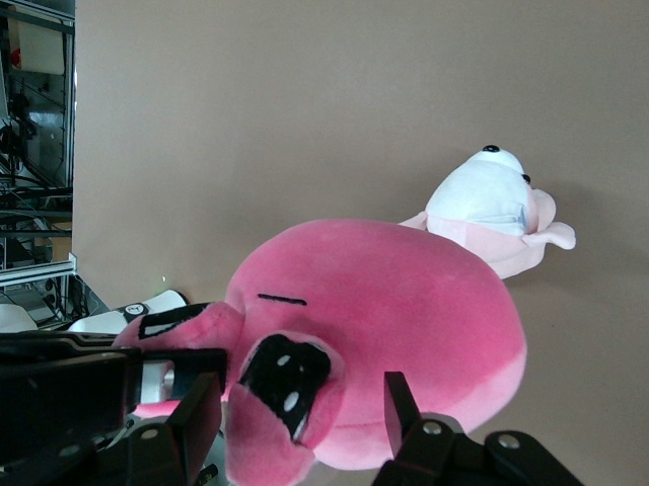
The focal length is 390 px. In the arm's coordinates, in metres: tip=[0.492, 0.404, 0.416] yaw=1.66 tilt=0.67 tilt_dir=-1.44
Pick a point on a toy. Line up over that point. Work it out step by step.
Toy: at (339, 303)
Going straight down, the gripper lands at: (301, 387)
Error right in the image ≈ -0.011 m (as if seen from straight overhead; perspective puts the point's pixel right of the landing spot)
Error up in the image ≈ 0.025 m
Image right, in the arm's axes = (cos(yaw), sin(yaw)) = (cos(1.66), sin(1.66)) = (-0.089, 0.996)
Image up, in the arm's axes = (-sin(yaw), cos(yaw)) = (-0.996, -0.089)
Move = error right · image right + error up · image up = -0.011 · (-0.089, 0.996) + 0.025 · (-0.996, -0.089) = (-0.024, -0.013) m
Goal = tip + move = (0.492, 0.404) + (-0.024, -0.013) = (0.468, 0.391) m
Distance to move = √((-0.024)² + (-0.013)²) = 0.027 m
Already lined up (within 0.02 m)? 0.027 ≥ 0.02, so no
